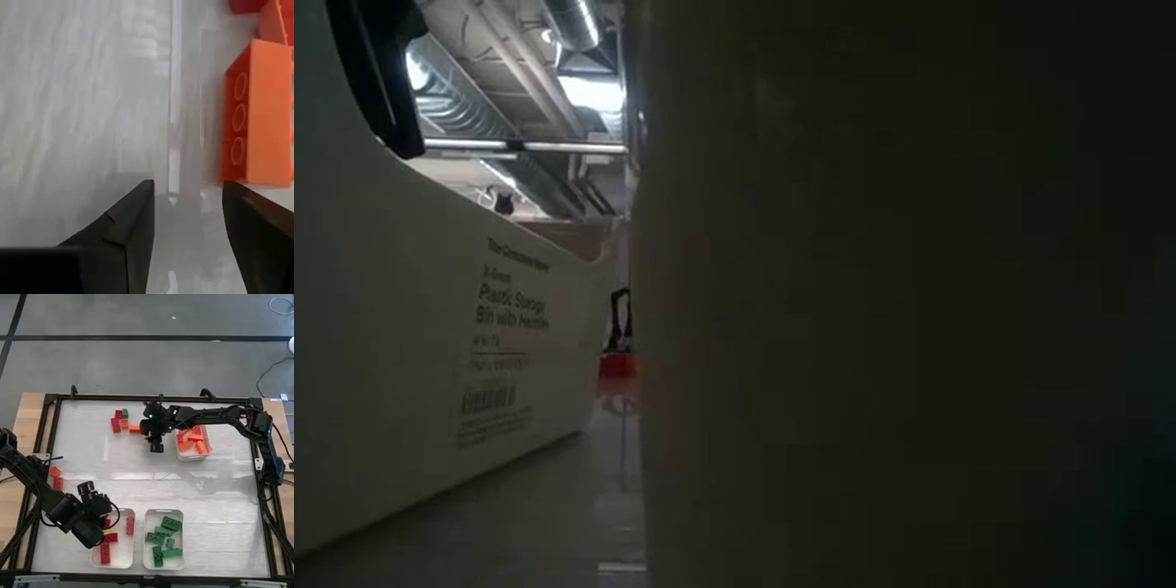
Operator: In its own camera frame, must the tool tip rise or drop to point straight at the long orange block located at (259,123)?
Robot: Up.
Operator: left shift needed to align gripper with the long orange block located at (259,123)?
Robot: No.
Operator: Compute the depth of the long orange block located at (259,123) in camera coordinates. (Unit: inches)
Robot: Around 4.5 inches.
